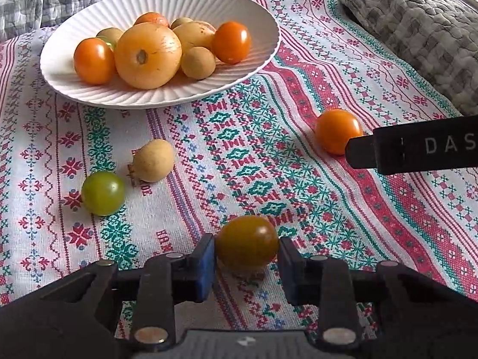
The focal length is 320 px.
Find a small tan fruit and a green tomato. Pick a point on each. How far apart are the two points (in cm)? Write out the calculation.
Small tan fruit: pixel (154, 160), depth ≈ 18.9 cm
Green tomato: pixel (101, 190), depth ≈ 17.1 cm
Offset across the image ≈ 3.2 cm
Depth offset = 18.9 - 17.1 = 1.8 cm
Total distance = √(offset across the image² + depth offset²) = √(3.2² + 1.8²) = 3.7 cm
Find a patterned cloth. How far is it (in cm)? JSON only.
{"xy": [4, 153], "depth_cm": 19.2}
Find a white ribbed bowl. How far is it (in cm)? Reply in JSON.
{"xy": [213, 5], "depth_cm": 30.3}
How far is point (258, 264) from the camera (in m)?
0.145
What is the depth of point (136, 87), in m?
0.222
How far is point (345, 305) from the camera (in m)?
0.073
